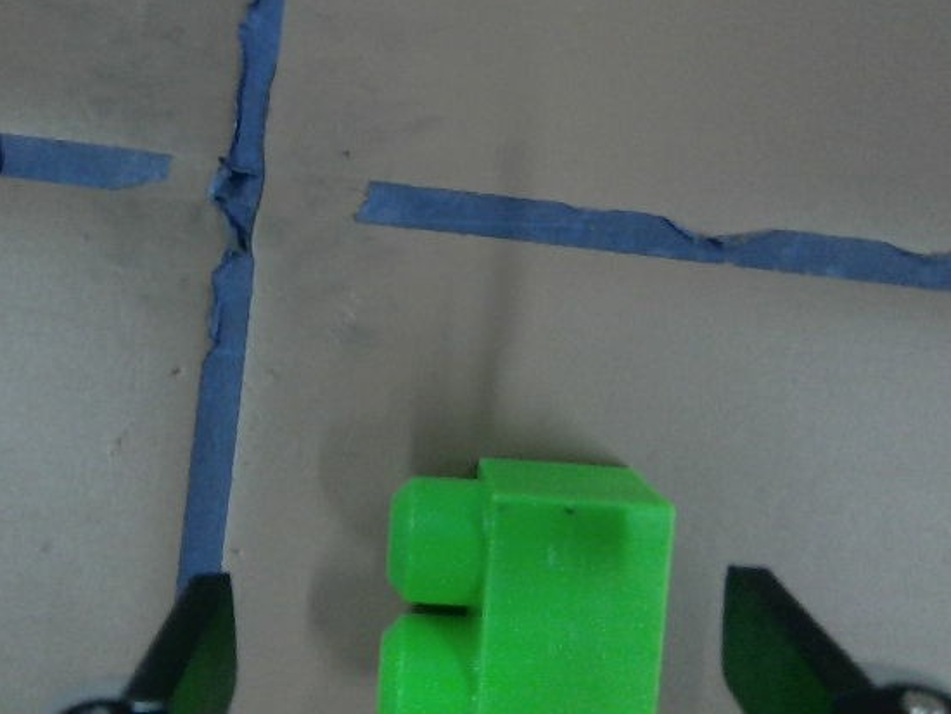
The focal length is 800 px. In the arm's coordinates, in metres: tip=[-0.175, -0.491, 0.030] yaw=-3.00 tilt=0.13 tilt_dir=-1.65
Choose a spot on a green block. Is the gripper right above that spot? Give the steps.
Green block: pixel (550, 593)
Spot straight below the gripper: (473, 584)
Offset right in the picture ≈ 0.015 m
Offset up in the picture ≈ -0.002 m
Picture right, in the arm's axes = (cos(yaw), sin(yaw)) = (cos(-3.00), sin(-3.00)) = (-0.990, -0.141)
Picture up, in the arm's axes = (-sin(yaw), cos(yaw)) = (0.141, -0.990)
Move = offset right × picture right + offset up × picture up = 0.015 × (-0.990, -0.141) + (-0.002) × (0.141, -0.990) = (-0.015, 0.000) m
New position = tip + move = (-0.175, -0.491) + (-0.015, 0.000) = (-0.190, -0.491) m
Length of the move = √((-0.015)² + 0.000²) = 0.015 m
Lined up (within 0.02 m)? 0.015 < 0.02, so yes
